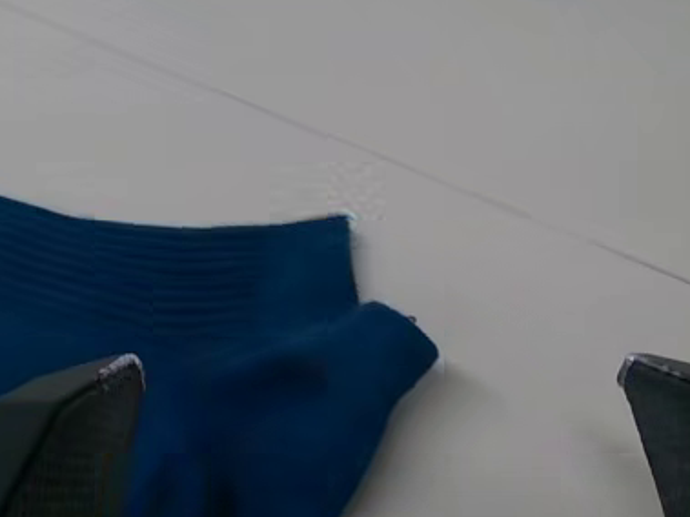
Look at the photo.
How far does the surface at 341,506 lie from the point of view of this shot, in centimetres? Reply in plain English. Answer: Estimated at 13.2 cm.
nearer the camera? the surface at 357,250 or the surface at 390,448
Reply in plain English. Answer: The surface at 390,448 is in front.
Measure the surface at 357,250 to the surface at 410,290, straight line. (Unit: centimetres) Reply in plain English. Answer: That's roughly 1.9 cm.
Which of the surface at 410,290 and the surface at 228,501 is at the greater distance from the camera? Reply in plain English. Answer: The more distant is the surface at 410,290.
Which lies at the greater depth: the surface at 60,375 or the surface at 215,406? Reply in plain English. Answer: Farther: the surface at 215,406
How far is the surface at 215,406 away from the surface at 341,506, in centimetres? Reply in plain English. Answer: Estimated: 3.5 cm.
